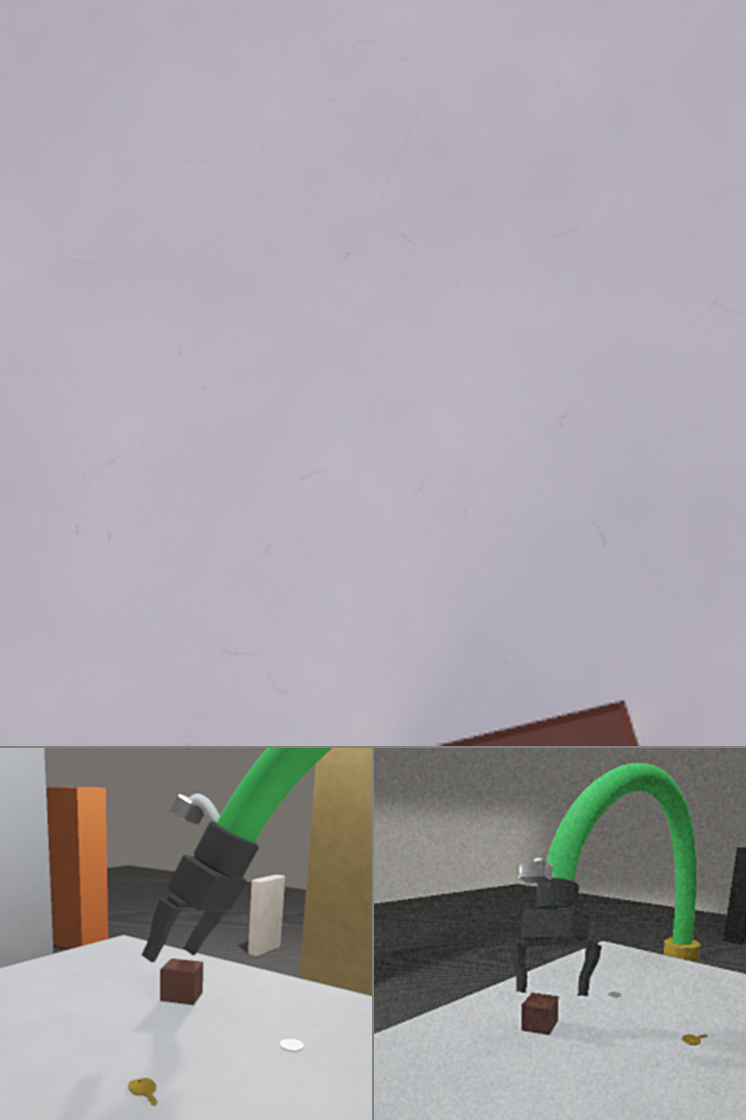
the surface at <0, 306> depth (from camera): 279 mm
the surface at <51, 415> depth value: 264 mm
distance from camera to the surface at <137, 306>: 272 mm
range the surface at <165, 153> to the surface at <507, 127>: 93 mm
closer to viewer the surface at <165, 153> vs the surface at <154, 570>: The surface at <154, 570>
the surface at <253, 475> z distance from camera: 249 mm
